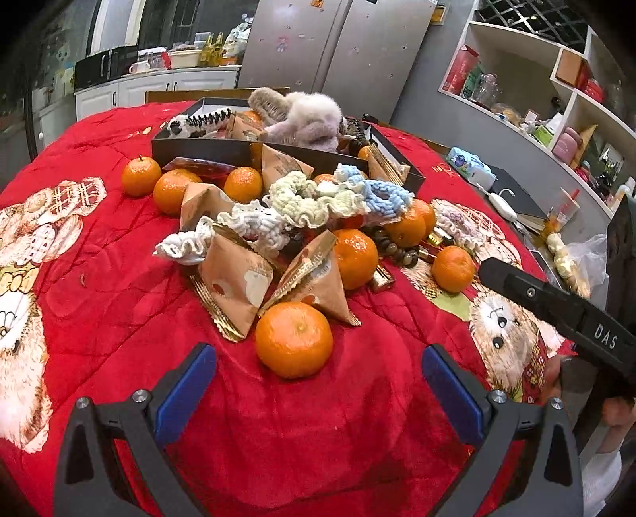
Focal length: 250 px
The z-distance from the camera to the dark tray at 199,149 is 195 mm.
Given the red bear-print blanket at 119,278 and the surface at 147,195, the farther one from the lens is the surface at 147,195.
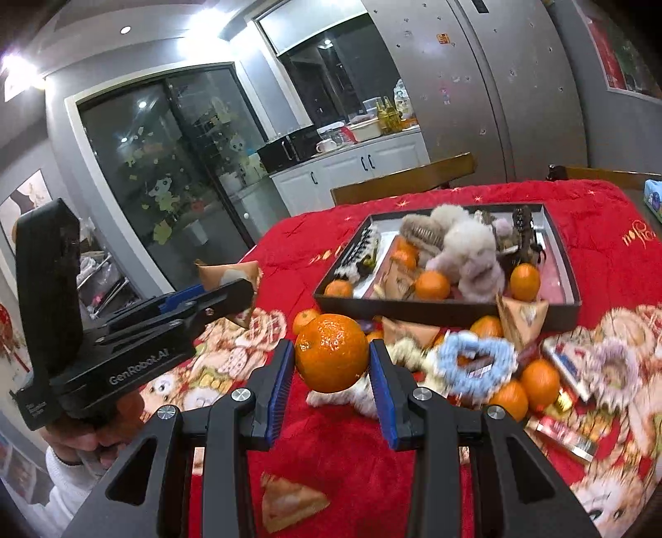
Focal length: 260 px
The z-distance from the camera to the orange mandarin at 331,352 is 107 mm.
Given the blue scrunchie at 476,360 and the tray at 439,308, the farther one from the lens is the tray.
